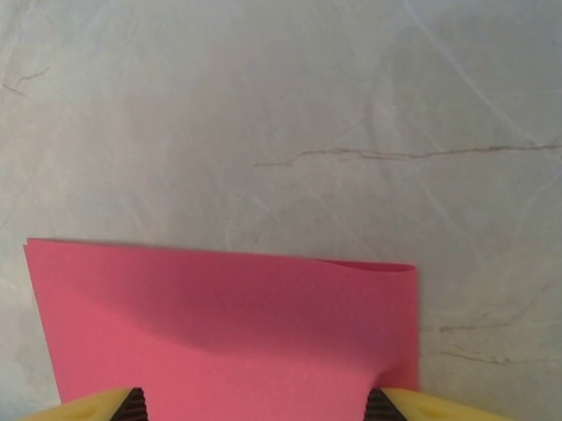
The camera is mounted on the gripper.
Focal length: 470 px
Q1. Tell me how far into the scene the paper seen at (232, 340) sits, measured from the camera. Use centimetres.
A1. 10.0 cm.

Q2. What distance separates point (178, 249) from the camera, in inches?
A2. 3.9 in.

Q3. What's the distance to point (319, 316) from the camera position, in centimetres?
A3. 9.1 cm.

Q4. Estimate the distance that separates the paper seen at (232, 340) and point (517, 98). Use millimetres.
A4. 69 mm.

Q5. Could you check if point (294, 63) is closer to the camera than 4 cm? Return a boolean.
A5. False

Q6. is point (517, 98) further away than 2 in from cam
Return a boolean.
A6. True

